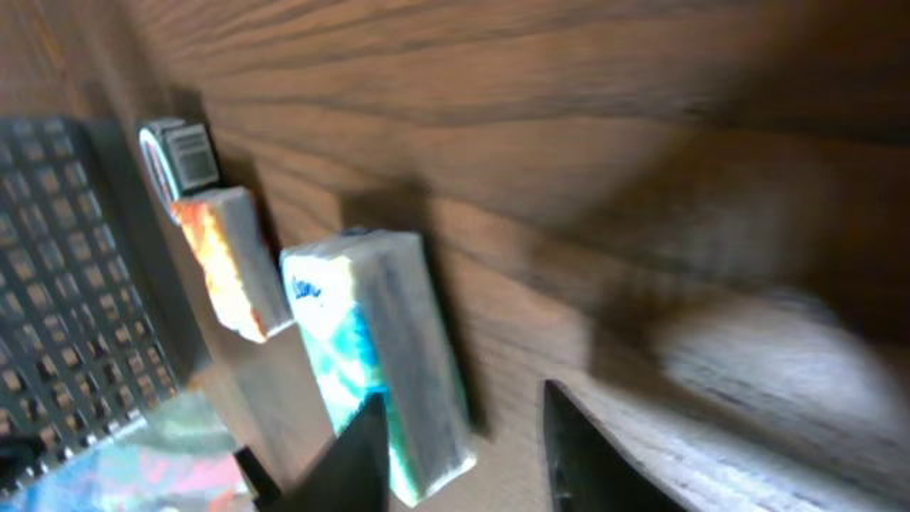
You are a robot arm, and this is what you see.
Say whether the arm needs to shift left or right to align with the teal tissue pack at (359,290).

Left

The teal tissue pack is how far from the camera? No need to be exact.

4 inches

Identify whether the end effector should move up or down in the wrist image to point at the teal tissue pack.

Up

